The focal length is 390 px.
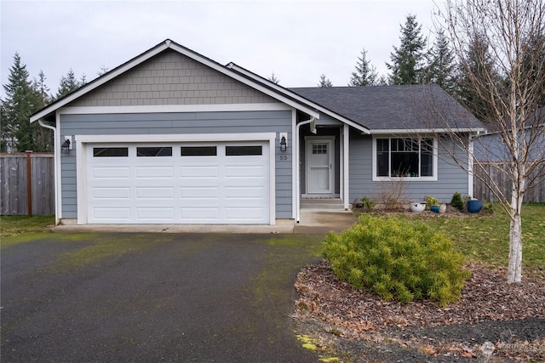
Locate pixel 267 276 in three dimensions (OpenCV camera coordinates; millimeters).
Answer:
(-65, 1319, 5352)

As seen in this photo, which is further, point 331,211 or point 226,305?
point 331,211

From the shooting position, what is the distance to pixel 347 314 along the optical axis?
4.04 meters

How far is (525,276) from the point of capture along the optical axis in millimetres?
5176

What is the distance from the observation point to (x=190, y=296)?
4605 mm

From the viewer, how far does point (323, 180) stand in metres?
14.5

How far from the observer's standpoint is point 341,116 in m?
11.4

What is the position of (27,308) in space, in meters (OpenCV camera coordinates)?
(-2.70, 1.40, 4.27)

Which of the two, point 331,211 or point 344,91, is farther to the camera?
point 344,91

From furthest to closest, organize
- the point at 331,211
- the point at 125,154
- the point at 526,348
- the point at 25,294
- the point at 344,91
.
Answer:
the point at 344,91
the point at 331,211
the point at 125,154
the point at 25,294
the point at 526,348

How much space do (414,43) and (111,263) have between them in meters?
37.5

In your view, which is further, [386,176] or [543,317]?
[386,176]

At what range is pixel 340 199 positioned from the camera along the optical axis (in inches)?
523

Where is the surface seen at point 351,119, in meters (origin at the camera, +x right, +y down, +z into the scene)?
(2.54, -2.00, 12.46)

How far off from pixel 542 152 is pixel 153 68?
27.0ft

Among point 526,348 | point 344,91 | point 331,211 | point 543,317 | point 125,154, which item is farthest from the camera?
point 344,91

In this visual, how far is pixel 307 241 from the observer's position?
7.59m

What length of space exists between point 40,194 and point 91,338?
10.2m

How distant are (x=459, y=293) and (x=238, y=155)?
6308 millimetres

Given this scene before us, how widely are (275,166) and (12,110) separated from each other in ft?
120

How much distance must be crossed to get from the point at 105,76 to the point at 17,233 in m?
4.20

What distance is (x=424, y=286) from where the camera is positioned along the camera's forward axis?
4.30 meters

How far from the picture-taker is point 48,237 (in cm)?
835
